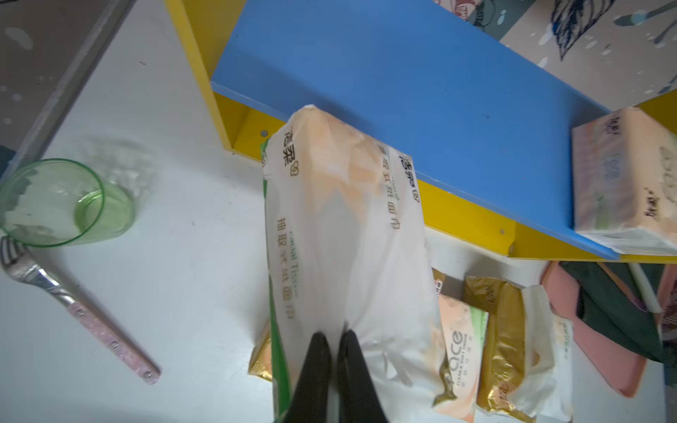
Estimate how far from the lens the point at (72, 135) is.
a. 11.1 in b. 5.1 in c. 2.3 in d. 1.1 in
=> a.
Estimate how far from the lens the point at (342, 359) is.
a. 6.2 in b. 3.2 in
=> b.
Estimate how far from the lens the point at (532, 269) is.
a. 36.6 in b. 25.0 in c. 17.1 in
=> c.
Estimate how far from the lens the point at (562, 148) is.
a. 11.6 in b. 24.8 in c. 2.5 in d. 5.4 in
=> a.
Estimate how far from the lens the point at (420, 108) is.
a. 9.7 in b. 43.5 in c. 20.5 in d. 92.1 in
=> a.
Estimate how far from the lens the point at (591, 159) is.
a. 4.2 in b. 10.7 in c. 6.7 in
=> b.
